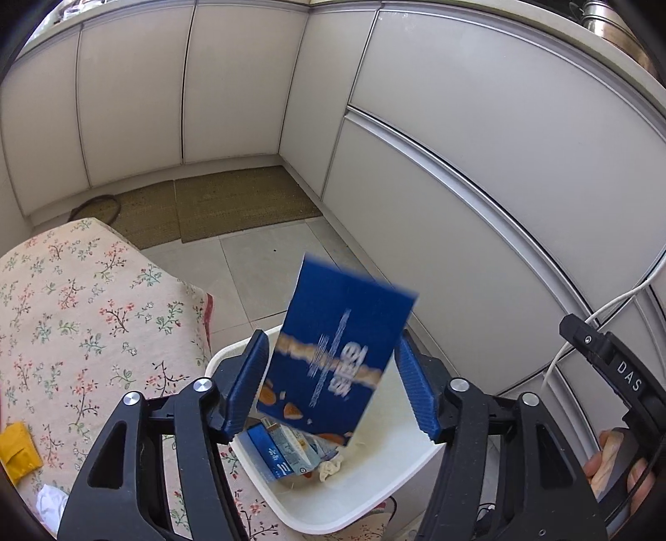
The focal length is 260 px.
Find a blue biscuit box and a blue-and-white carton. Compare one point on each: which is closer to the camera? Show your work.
Blue biscuit box: pixel (337, 358), depth ≈ 10.6 cm
Blue-and-white carton: pixel (283, 454), depth ≈ 33.4 cm
Compare the depths: 10.6 < 33.4
Closer to the camera: blue biscuit box
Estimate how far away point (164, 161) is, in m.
0.733
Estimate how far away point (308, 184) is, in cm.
85.2
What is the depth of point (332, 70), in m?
0.571
